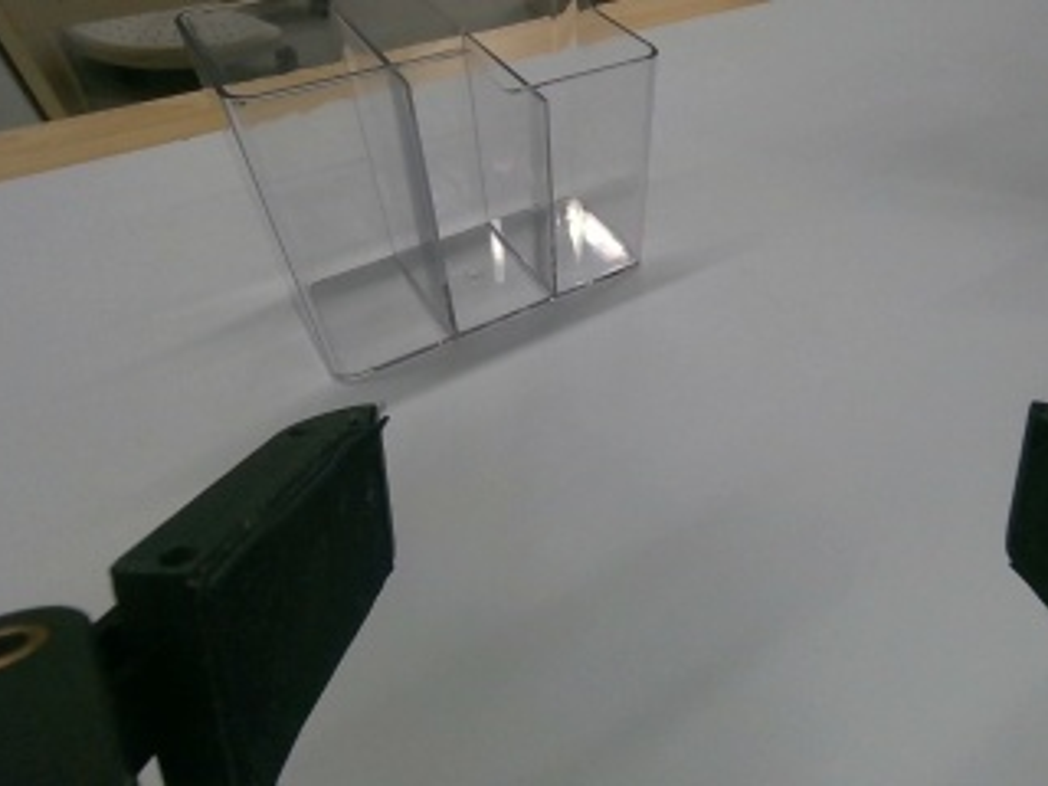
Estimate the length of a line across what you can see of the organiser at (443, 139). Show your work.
Physical size ≈ 12.9 cm
Edge pixels: (260, 200), (648, 43)
Apparent size = √((648 - 260)² + (200 - 43)²) = 419 px
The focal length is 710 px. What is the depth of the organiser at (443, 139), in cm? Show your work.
Depth = focal length · physical size / apparent size = 710 · 12.9 / 419 = 21.9 cm
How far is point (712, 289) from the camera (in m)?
0.282
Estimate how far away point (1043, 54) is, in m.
0.445
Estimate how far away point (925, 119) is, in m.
0.382
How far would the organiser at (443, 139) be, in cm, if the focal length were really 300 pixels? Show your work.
Depth = focal length · physical size / apparent size = 300 · 12.9 / 419 = 9.2 cm
